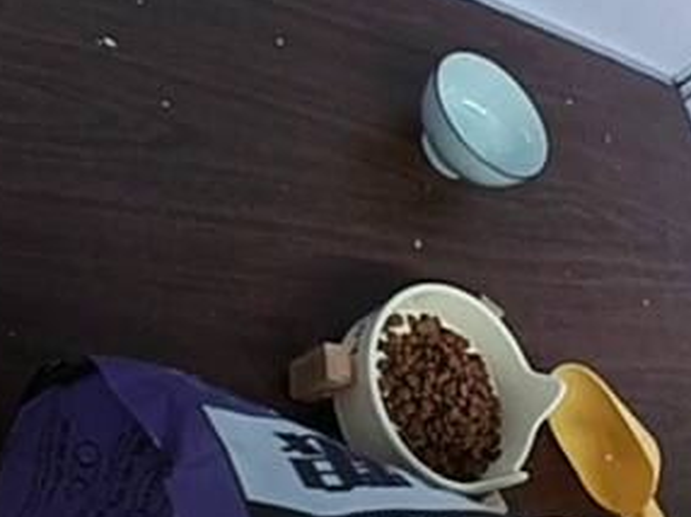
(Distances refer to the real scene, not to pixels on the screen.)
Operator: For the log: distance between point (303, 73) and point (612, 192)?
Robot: 349 mm
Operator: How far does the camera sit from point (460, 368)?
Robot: 487 mm
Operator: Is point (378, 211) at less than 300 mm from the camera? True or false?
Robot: False
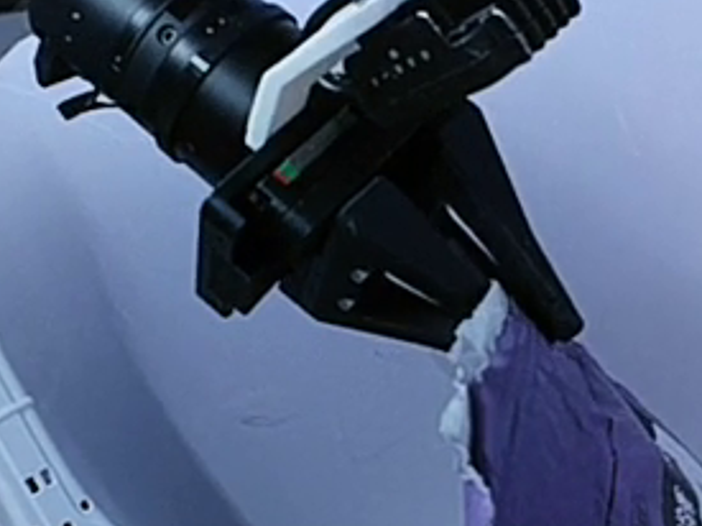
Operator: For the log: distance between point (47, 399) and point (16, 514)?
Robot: 234 mm
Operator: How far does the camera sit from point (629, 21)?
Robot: 619 mm
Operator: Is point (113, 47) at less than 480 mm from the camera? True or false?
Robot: True
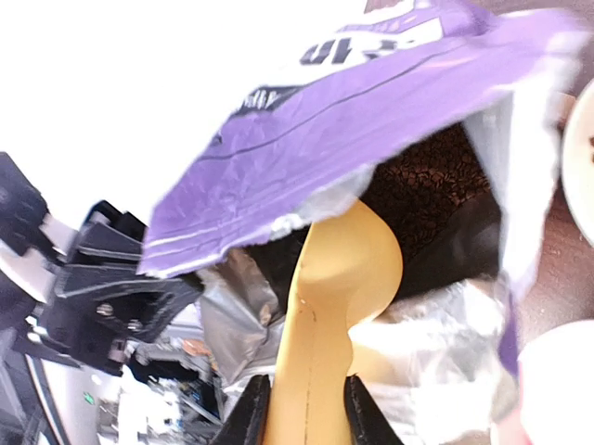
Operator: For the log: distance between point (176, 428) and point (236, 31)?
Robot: 3585 mm
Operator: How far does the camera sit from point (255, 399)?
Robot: 76 mm
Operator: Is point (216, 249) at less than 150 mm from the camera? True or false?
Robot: True
